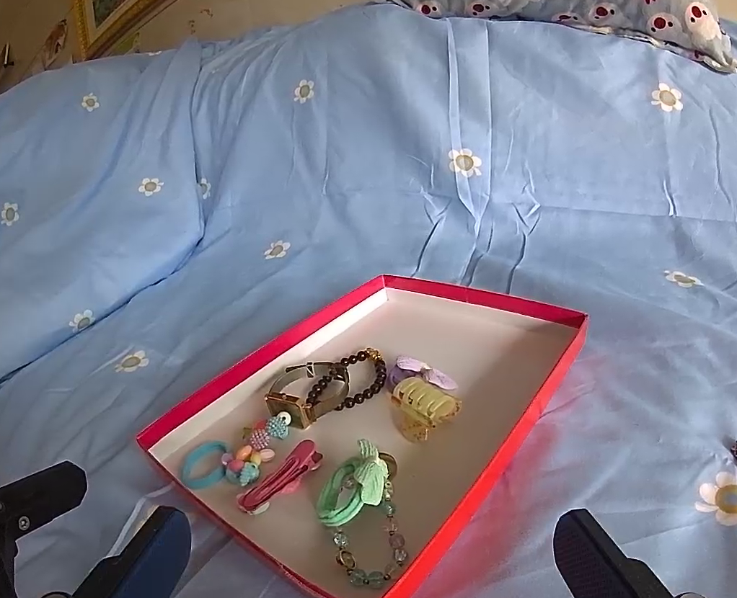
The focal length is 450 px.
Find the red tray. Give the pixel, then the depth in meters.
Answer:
(476, 487), 0.192 meters

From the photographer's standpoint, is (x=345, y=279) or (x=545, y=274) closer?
(x=545, y=274)

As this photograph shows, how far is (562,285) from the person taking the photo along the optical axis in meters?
0.415

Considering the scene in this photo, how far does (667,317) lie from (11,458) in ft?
2.155

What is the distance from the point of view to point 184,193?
2.766 feet

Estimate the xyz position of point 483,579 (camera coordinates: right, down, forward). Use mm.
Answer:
(51, 119, 159)

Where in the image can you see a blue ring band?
(203,465)

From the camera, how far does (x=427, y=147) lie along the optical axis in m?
0.613

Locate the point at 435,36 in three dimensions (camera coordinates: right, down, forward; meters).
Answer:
(0.104, -0.425, 0.614)

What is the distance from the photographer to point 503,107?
58.4 centimetres

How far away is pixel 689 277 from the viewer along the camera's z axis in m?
0.403

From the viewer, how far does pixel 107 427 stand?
37.0cm

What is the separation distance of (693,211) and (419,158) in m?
0.384

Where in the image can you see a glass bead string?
(371,555)

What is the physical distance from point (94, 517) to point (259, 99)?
0.755m

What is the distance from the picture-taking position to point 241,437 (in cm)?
28.8

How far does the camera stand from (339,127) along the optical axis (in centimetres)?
69.2

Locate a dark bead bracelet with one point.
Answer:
[353, 379]

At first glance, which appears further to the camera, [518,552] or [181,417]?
[181,417]

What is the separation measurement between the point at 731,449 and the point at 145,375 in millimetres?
540

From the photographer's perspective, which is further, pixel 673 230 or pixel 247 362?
pixel 673 230

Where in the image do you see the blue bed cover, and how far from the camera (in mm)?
(613, 192), 511 mm

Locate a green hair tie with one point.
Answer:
(353, 491)
